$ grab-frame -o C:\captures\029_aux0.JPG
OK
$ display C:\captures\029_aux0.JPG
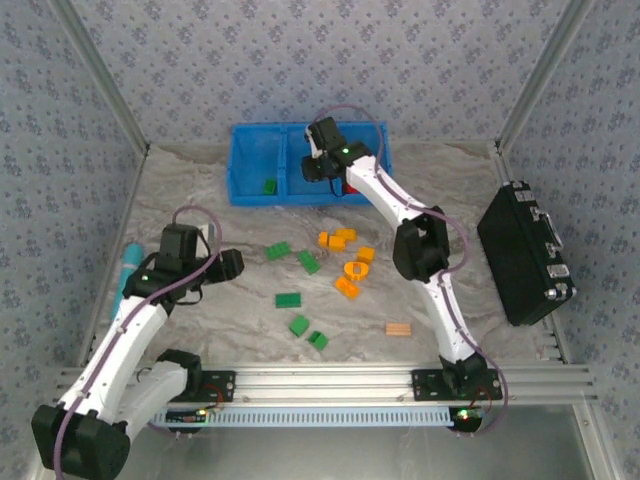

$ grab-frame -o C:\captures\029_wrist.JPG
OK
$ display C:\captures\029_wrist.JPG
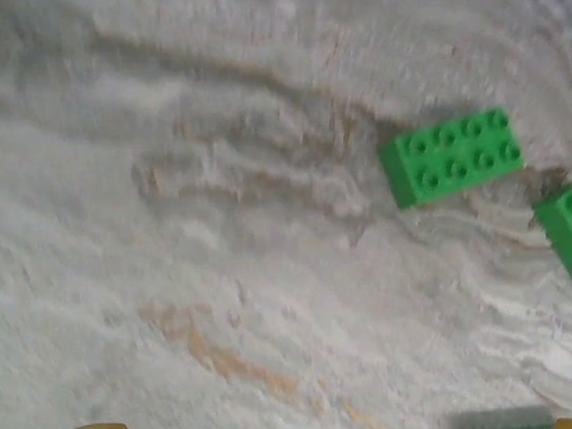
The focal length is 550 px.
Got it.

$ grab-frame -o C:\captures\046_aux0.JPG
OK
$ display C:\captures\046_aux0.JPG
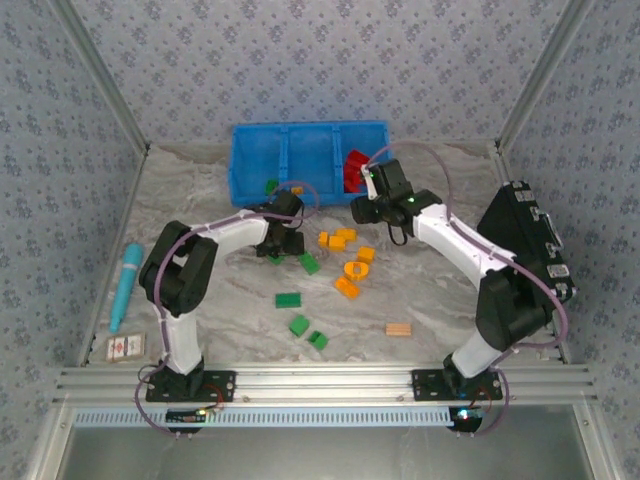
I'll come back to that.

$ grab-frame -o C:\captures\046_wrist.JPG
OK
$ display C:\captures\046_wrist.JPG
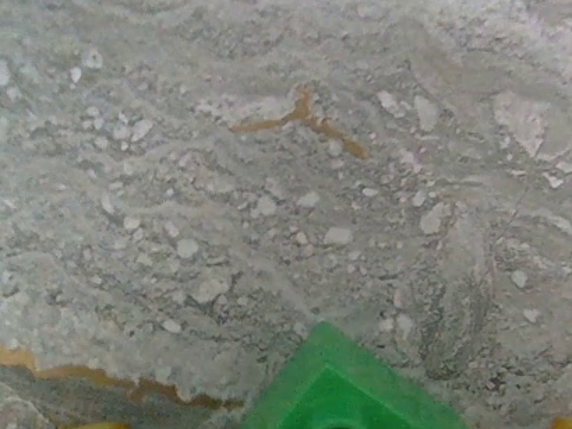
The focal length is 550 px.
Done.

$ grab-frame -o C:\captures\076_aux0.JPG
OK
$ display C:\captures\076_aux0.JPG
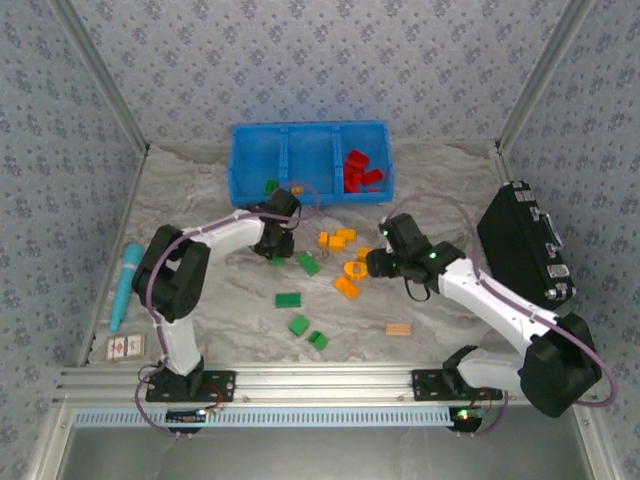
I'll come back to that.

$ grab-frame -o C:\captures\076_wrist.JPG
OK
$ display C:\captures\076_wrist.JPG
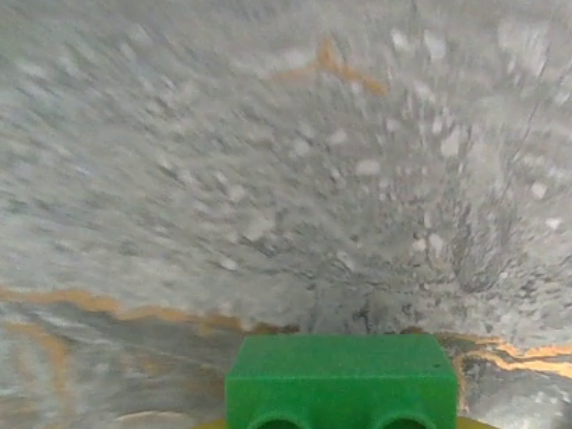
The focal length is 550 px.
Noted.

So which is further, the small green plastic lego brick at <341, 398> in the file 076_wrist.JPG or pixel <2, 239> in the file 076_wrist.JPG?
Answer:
pixel <2, 239> in the file 076_wrist.JPG
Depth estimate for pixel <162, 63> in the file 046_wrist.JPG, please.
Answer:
3.4 inches
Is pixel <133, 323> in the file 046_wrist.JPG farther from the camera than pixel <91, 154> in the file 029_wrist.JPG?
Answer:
no
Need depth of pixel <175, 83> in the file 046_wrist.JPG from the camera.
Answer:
3.4 inches
